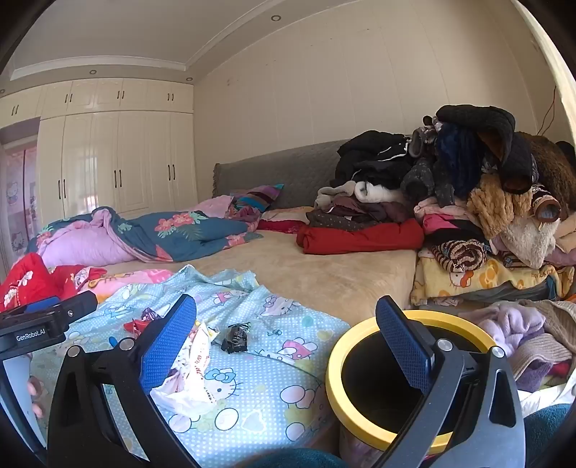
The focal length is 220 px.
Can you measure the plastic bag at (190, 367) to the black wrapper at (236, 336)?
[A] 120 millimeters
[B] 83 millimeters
A
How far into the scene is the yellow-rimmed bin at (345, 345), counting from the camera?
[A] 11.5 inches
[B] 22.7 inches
A
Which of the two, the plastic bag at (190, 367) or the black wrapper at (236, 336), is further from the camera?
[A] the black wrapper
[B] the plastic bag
A
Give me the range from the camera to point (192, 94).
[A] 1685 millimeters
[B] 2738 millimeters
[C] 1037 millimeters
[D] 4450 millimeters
B
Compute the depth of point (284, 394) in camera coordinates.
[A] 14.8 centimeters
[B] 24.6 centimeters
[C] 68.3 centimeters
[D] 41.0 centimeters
B
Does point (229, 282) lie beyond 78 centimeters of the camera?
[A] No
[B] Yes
A
